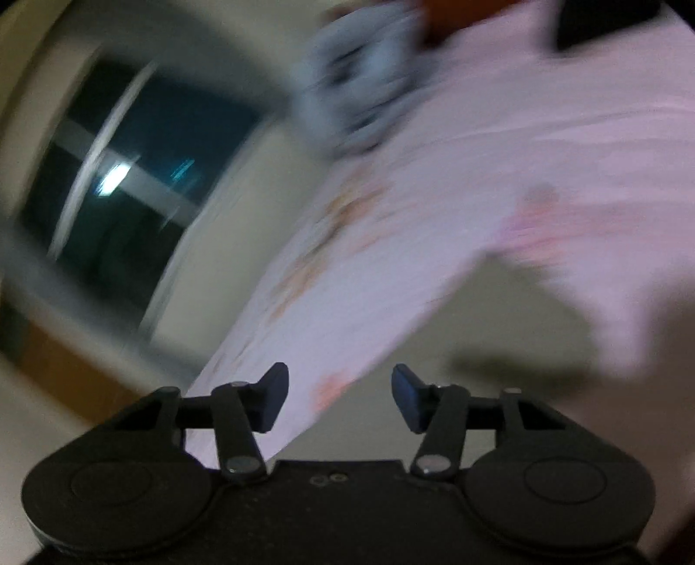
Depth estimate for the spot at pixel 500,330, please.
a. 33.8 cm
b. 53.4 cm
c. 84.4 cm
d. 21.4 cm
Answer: d. 21.4 cm
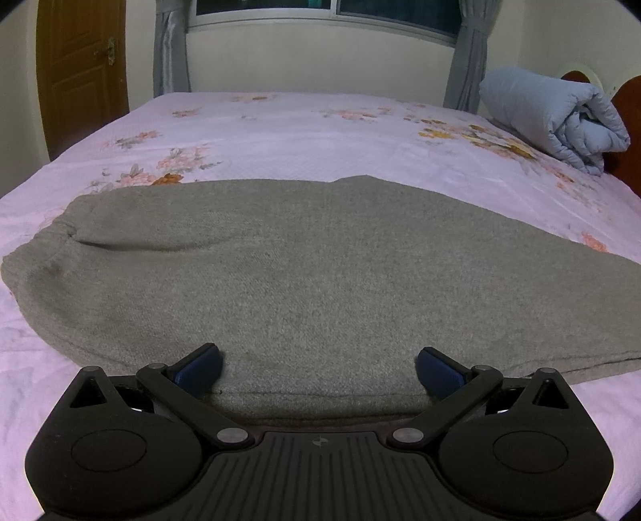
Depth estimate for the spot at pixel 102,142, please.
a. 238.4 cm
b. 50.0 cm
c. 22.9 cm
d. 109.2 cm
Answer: b. 50.0 cm
